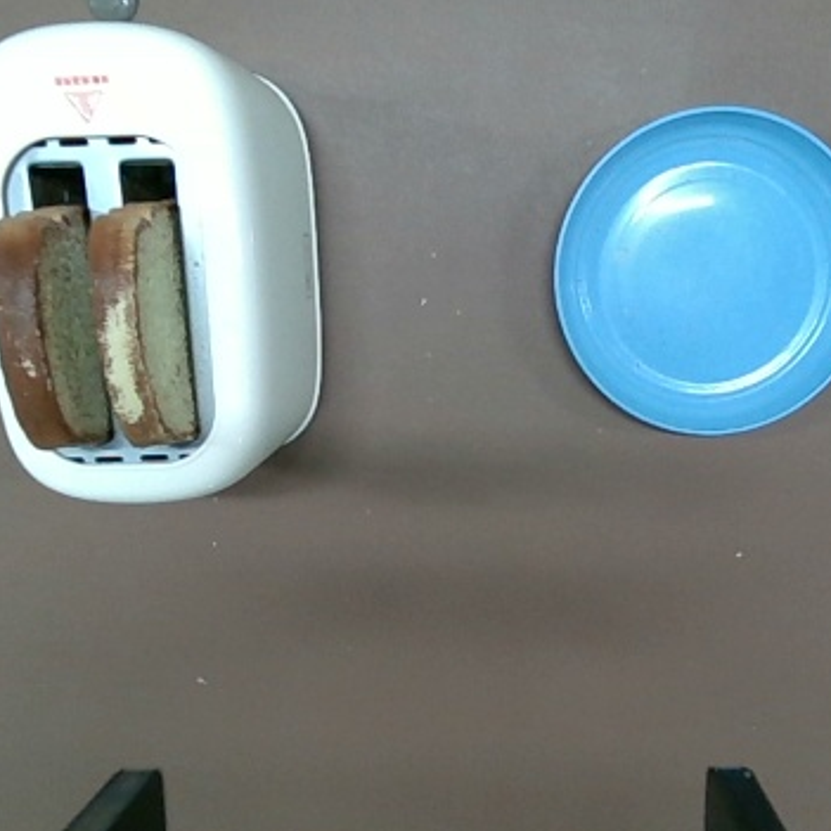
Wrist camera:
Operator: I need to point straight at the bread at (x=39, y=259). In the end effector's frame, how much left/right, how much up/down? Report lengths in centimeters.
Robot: left: 17.6 cm and up: 11.8 cm
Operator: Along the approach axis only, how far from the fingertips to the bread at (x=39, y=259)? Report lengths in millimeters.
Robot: roughly 218 mm
